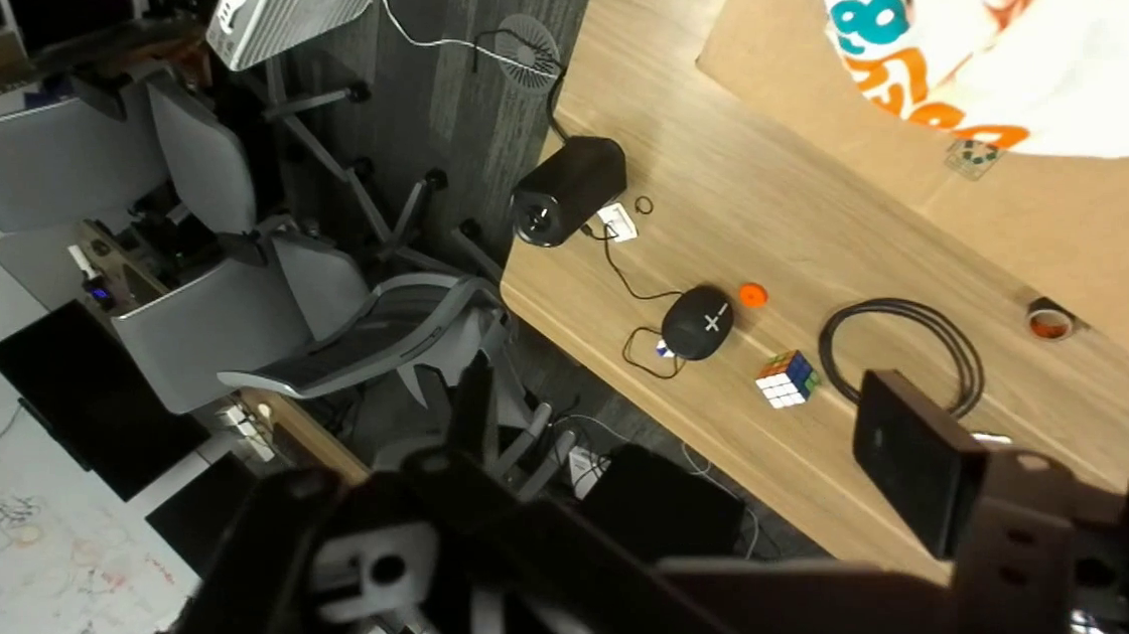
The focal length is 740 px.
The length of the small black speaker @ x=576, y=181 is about 8 in.
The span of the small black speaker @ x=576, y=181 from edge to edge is 4 in.
